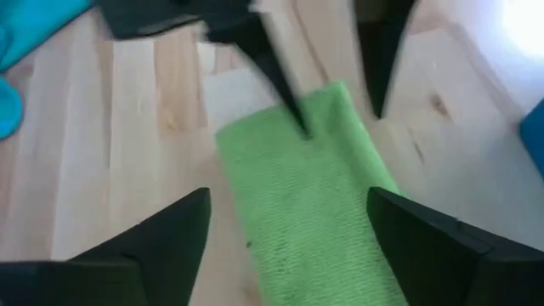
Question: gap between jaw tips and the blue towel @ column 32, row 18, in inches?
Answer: The gap between the jaw tips and the blue towel @ column 32, row 18 is about 14.7in.

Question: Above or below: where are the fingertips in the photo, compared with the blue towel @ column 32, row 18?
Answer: In the photo, the fingertips are below the blue towel @ column 32, row 18.

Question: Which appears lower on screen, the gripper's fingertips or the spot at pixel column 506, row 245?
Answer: The spot at pixel column 506, row 245 is lower in the photo.

